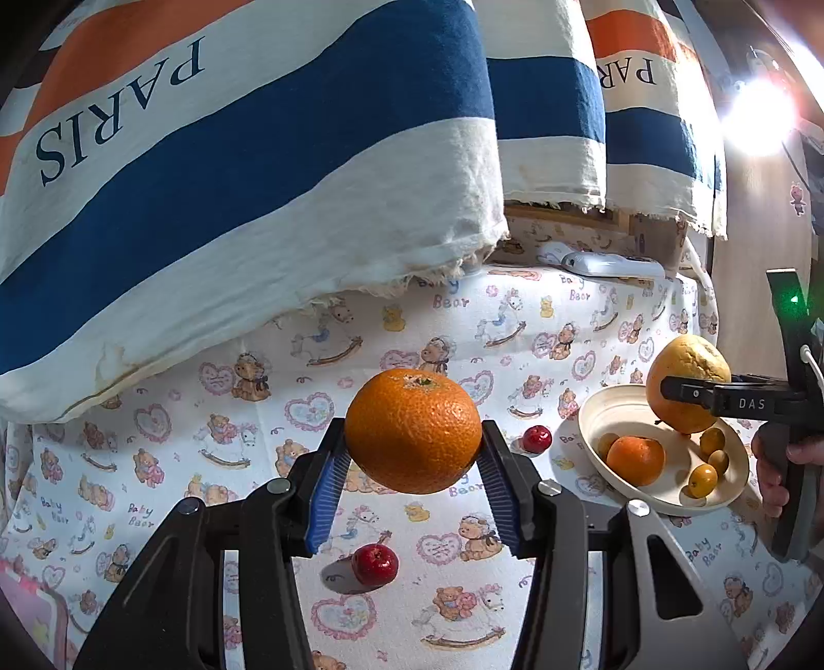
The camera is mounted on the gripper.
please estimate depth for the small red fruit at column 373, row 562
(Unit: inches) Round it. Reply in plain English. The small red fruit at column 373, row 562 lies at roughly 6 inches from the camera.
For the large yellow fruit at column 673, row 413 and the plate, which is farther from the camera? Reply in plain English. Of the large yellow fruit at column 673, row 413 and the plate, the one with the larger depth is the plate.
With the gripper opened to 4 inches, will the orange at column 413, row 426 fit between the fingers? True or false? True
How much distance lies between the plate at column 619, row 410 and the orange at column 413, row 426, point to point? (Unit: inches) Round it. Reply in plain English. Straight-line distance, the plate at column 619, row 410 to the orange at column 413, row 426: 12 inches.
